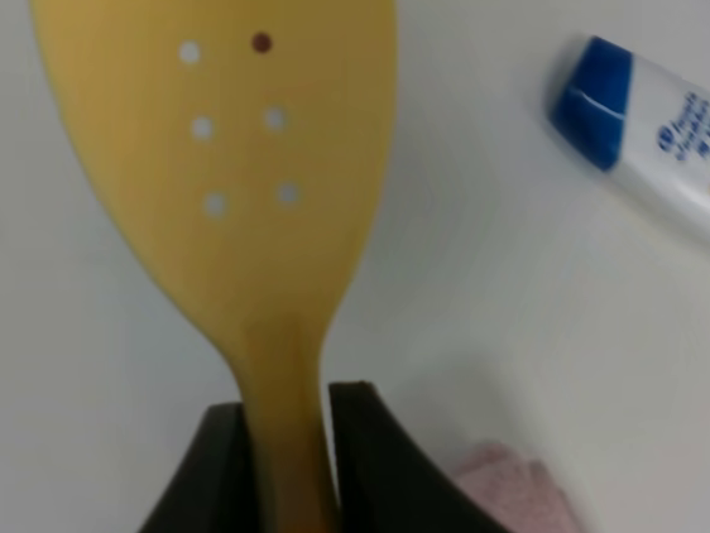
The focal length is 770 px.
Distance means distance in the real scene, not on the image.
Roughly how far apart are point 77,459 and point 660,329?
249 mm

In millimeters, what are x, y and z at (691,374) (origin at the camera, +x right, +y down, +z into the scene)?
(146, 47, 340)

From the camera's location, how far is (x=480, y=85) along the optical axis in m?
0.384

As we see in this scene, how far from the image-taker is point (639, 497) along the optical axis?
0.319 metres

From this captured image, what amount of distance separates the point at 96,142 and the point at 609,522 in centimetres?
27.3

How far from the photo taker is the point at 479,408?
1.066ft

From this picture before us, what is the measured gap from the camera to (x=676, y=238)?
36.1 cm

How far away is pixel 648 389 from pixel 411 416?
104mm

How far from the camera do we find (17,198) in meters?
0.329

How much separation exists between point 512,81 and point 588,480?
0.633 ft

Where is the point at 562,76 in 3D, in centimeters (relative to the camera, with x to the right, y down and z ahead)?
(10.4, -9.5, 38.9)

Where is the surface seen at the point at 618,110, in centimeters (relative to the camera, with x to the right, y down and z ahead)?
(11.8, -7.0, 35.0)

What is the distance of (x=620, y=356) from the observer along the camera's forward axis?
13.37 inches

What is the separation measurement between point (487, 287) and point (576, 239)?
4.9 centimetres

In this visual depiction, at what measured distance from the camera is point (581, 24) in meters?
0.401

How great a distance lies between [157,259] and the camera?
0.371 ft

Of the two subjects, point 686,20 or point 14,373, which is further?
point 686,20

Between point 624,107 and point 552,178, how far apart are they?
44mm

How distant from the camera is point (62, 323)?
0.306 m
